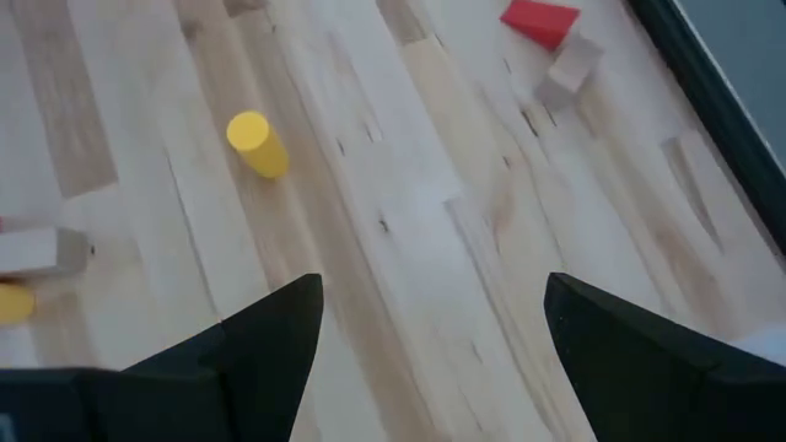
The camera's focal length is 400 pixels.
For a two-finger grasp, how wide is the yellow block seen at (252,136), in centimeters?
2.9

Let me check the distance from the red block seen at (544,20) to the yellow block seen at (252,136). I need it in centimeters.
27.3

